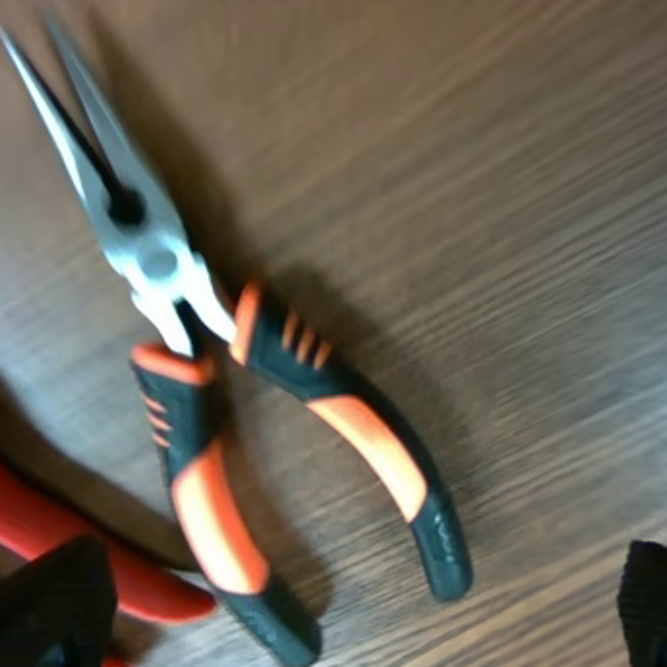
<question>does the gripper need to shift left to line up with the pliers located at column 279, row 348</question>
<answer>Yes</answer>
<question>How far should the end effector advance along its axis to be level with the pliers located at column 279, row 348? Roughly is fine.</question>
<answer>Approx. 5 cm</answer>
